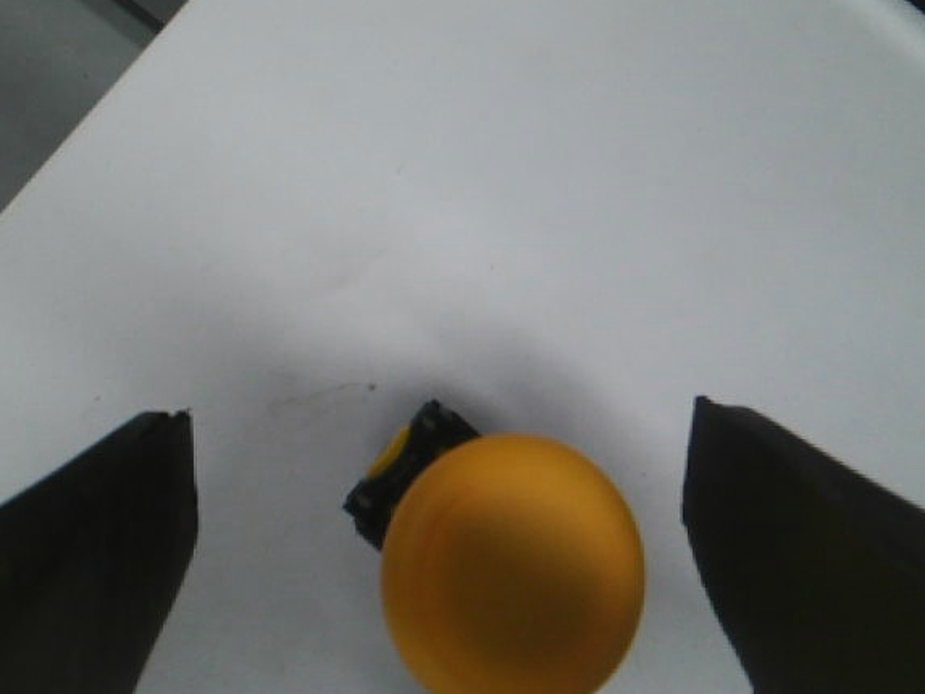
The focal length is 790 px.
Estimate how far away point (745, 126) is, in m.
0.208
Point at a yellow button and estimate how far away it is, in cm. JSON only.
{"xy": [512, 556], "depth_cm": 11.1}
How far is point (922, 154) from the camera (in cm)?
21.5
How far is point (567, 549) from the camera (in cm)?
11.2
